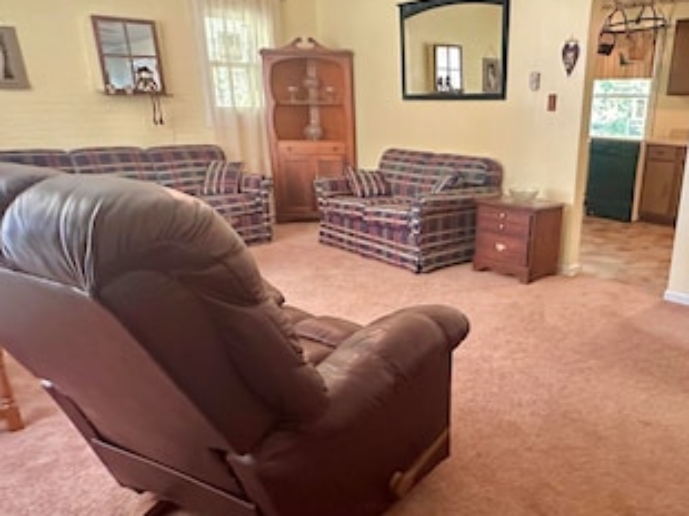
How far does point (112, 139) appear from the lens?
18.1ft

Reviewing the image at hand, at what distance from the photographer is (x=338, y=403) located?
1327 millimetres

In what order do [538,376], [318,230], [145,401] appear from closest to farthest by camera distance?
[145,401]
[538,376]
[318,230]

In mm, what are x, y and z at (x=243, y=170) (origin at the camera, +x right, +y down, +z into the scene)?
(-834, -775, 5519)

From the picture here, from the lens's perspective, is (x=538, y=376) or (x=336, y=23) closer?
(x=538, y=376)

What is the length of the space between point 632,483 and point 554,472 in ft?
0.87

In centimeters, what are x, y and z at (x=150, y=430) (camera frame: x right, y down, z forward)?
(-42, 40, 134)

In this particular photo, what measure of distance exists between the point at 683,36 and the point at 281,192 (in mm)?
4456

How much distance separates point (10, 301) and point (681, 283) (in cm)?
357

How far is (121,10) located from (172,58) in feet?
1.65

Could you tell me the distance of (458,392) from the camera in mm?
2388

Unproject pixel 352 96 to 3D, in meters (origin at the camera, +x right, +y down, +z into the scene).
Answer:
(0.18, -1.62, 5.95)

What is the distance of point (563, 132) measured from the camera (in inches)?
157

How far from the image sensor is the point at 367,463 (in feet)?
4.86

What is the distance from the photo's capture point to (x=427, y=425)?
1.70 metres

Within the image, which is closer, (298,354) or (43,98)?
(298,354)

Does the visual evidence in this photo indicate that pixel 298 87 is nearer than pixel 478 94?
No

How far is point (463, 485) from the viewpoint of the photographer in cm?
177

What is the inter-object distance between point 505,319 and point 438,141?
2400mm

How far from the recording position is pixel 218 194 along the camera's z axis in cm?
532

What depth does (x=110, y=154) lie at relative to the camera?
522cm

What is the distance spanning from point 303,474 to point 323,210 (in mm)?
3893

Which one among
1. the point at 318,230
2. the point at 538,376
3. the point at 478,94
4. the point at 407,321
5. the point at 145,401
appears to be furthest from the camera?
the point at 318,230
